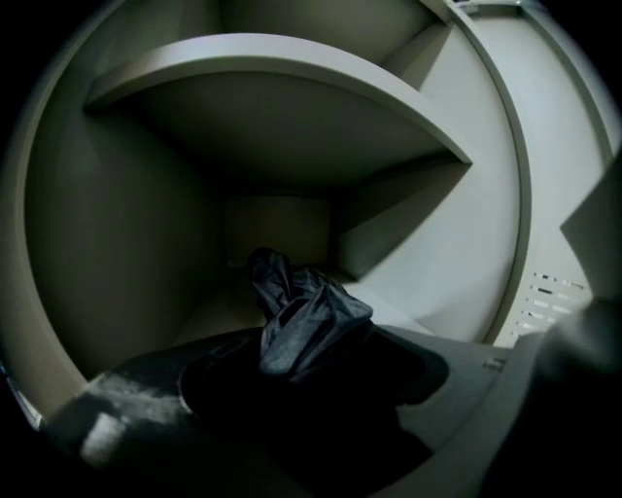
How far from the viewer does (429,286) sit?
153 mm

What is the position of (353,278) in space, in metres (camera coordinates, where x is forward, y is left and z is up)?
(0.312, -0.088, -0.062)

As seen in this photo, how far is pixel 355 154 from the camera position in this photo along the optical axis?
6.38 inches

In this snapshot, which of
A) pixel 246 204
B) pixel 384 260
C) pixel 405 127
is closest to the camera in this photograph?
pixel 405 127

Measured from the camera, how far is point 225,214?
12.59 inches

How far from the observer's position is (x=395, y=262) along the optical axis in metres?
0.209

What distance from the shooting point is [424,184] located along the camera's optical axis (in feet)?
0.504

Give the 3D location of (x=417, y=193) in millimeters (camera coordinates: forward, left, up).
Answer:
(165, -140, 77)

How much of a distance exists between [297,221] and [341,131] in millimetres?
273

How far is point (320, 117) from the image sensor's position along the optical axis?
96mm

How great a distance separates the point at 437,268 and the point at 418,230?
56mm

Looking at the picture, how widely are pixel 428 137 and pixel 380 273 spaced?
0.204 meters

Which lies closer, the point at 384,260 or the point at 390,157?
the point at 390,157

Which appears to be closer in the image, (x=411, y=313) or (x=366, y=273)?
(x=411, y=313)

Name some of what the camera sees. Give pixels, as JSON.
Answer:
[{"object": "grey metal locker", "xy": [117, 244]}]

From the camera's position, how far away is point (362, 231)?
0.289 m

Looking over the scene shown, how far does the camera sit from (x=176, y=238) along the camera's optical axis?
12.7 centimetres

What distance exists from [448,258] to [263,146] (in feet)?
0.815
